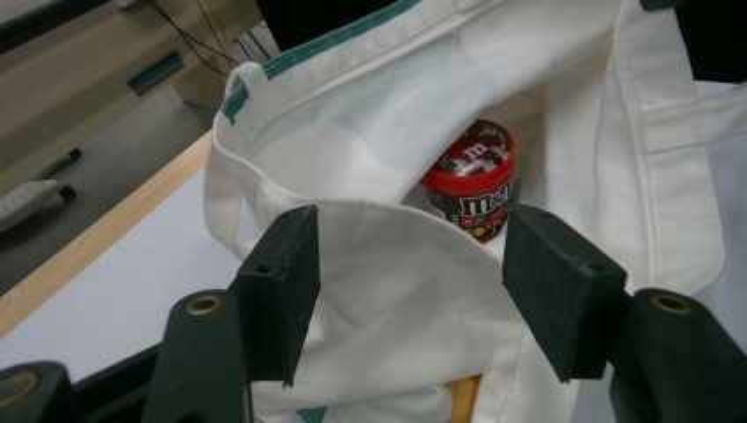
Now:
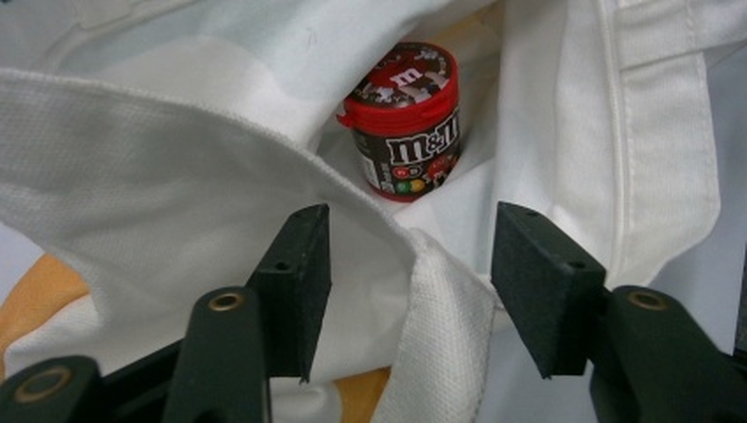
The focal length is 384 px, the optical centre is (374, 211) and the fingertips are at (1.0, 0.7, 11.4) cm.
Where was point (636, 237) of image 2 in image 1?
[664, 277]
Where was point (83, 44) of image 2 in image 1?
[253, 139]
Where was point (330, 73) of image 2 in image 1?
[419, 150]
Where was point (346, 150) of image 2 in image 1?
[423, 204]
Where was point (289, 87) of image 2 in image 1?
[386, 159]
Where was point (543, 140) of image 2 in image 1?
[585, 199]
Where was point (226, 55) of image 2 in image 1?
[334, 134]
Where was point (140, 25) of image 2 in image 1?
[281, 118]
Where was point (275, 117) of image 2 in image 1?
[375, 182]
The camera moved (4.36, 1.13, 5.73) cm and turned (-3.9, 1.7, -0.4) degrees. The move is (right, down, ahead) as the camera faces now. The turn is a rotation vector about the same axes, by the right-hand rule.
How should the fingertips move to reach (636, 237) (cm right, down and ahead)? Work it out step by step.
Same point in image 1: (664, 277)
Lens distortion: small
Without the rotation = (664, 277) rotated by (3.9, -1.7, 0.4) degrees = (644, 251)
Disparity in y = 251 - 237 = 14 px
Pixels from centre = 251 - 211 = 40 px
Depth = (focal length · move down - pixels from centre · move ahead) / disparity = (384 · 1.13 - 40 · 5.73) / 14 = (433.92 - 229.2) / 14 = 204.72 / 14 = 14.6 cm
Right of the camera = (x - centre x) · depth / focal length = (636 - 374) · 14.6 / 384 = 10.0 cm
Down from the camera = (y - centre y) · depth / focal length = (237 - 211) · 14.6 / 384 = 1.0 cm
Offset = (right, down, depth) - fingertips = (10.0, 1.0, 14.6) - (1.0, 0.7, 11.4) = (9.0, 0.3, 3.2) cm
Would the fingertips close on that exact spot? no
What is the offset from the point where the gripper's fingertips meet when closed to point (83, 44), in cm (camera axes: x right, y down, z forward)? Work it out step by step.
Same point in image 1: (253, 139)
Lens distortion: small
Without the rotation = (253, 139) rotated by (3.9, -1.7, 0.4) degrees = (239, 110)
Disparity in x = 239 - 83 = 156 px
Pixels from centre = 239 - 374 = -135 px
Depth = (focal length · move right - pixels from centre · move ahead) / disparity = (384 · 4.36 - (-135) · 5.73) / 156 = (1674.24 - (-773.55)) / 156 = 2447.79 / 156 = 15.7 cm
Right of the camera = (x - centre x) · depth / focal length = (83 - 374) · 15.7 / 384 = -11.9 cm
Down from the camera = (y - centre y) · depth / focal length = (44 - 211) · 15.7 / 384 = -6.8 cm
Offset = (right, down, depth) - fingertips = (-11.9, -6.8, 15.7) - (1.0, 0.7, 11.4) = (-12.9, -7.5, 4.3) cm
Would the fingertips close on that exact spot? no
